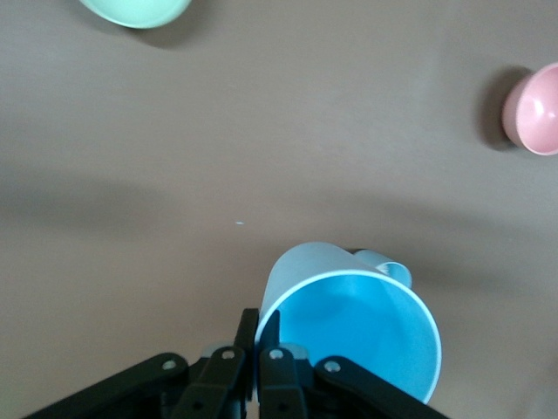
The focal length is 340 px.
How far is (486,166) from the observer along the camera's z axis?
577 mm

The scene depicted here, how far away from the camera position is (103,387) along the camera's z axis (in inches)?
3.88

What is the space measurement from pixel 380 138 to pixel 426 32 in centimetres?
16.6

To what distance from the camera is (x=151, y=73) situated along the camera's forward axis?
43.3 centimetres

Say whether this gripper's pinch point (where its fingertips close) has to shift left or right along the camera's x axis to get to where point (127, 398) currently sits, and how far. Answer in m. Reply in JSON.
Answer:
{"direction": "left", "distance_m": 0.034}

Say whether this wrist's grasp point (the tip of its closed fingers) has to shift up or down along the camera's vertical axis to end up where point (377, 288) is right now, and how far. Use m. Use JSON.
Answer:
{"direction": "up", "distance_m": 0.020}

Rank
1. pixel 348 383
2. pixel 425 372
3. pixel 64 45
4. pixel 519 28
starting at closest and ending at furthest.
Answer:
pixel 348 383 < pixel 425 372 < pixel 64 45 < pixel 519 28

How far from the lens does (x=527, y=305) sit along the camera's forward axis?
0.681 meters

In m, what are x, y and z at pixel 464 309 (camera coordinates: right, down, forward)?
(0.352, 0.185, 0.647)

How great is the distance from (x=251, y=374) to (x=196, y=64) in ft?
1.365

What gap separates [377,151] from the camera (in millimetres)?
527

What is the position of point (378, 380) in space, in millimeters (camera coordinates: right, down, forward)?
(30, 52, 104)

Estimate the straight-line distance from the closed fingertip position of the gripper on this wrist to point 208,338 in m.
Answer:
0.421

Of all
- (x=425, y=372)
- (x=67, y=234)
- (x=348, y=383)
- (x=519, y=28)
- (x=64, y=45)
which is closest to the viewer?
(x=348, y=383)

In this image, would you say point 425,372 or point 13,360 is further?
point 13,360

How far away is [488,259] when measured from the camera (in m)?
0.629

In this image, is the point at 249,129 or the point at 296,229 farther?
the point at 296,229

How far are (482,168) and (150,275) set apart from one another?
0.571 metres

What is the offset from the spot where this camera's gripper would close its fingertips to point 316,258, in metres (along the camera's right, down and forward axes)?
(0.027, -0.040, 0.000)

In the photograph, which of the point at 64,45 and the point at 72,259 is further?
the point at 72,259

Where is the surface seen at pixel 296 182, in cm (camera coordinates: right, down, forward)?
(2.3, -4.6, 51.2)

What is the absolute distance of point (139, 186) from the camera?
0.465m

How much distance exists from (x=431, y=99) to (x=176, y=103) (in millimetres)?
382

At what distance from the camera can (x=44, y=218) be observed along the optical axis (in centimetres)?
45.0

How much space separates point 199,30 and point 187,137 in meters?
0.136

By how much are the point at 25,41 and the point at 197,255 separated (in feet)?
1.107

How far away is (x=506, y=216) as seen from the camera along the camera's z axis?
61.2 centimetres
